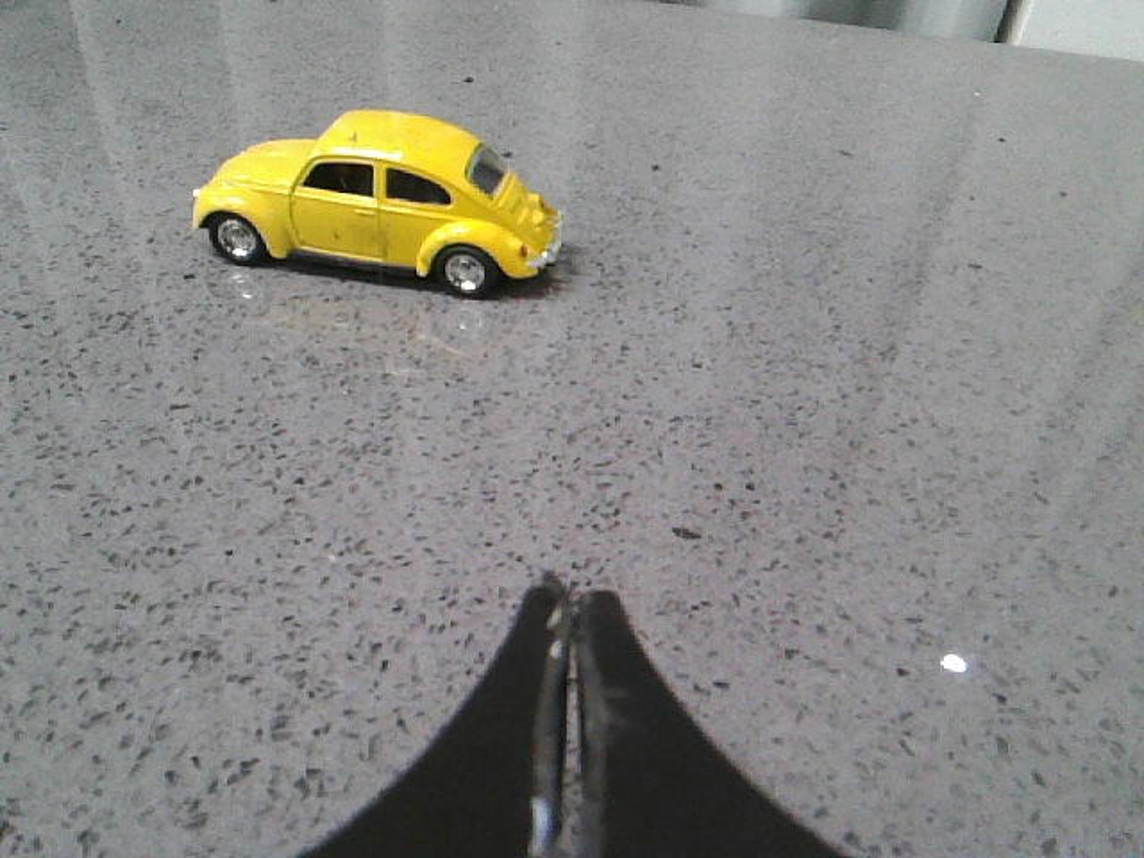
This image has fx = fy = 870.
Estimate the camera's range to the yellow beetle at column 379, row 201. It's 25.0cm away.
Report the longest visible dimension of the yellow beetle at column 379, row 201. Roughly 10.3cm at its longest.
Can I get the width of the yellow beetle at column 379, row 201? Somewhere near 4.7cm.
